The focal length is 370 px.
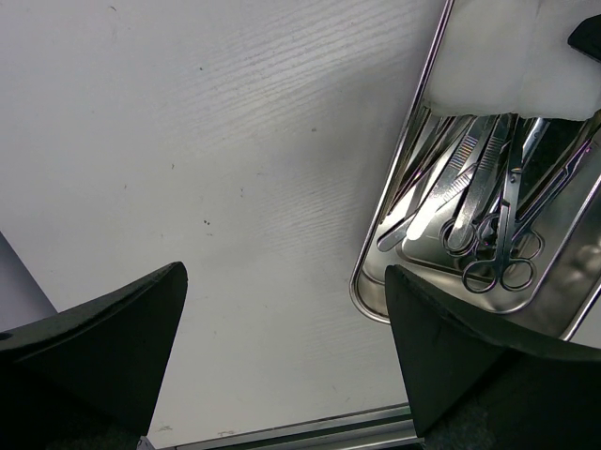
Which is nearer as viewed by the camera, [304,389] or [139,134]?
[139,134]

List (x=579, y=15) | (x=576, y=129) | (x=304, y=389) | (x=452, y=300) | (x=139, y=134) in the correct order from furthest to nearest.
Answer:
1. (x=304, y=389)
2. (x=139, y=134)
3. (x=576, y=129)
4. (x=579, y=15)
5. (x=452, y=300)

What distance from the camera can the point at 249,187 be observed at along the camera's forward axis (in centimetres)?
28.2

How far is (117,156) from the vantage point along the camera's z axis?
0.928ft

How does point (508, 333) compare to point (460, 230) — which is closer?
point (508, 333)

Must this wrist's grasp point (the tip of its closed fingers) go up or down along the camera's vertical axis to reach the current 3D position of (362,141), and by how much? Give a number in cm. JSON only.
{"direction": "up", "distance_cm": 7.9}

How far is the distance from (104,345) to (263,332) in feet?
0.83

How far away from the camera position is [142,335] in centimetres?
10.9

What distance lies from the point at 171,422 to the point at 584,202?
42.4 centimetres

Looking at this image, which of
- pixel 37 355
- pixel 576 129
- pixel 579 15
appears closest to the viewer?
pixel 37 355

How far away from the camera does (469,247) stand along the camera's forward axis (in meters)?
0.27

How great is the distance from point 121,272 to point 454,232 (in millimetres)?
278

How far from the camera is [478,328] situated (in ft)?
0.27

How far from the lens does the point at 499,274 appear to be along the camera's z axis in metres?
0.28

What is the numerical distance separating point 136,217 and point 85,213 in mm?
45

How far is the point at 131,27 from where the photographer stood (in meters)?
0.25

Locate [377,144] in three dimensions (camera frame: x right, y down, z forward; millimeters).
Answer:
(56, -60, 260)

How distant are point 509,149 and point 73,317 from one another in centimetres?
26.1

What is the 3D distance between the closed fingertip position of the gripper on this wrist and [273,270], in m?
0.16

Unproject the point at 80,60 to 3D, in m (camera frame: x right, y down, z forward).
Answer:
(-0.154, -0.120, 0.258)

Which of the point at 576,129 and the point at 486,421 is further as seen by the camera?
the point at 576,129

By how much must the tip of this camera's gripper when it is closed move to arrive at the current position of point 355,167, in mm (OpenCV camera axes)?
(46, -62, 118)

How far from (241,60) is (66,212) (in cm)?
19.5

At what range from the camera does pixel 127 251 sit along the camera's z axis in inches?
12.39

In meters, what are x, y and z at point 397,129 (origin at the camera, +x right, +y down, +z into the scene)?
(0.069, -0.069, 0.255)

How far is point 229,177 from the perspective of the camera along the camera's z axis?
0.919 ft

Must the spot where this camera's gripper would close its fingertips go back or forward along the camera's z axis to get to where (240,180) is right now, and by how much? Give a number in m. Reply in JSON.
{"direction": "forward", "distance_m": 0.131}
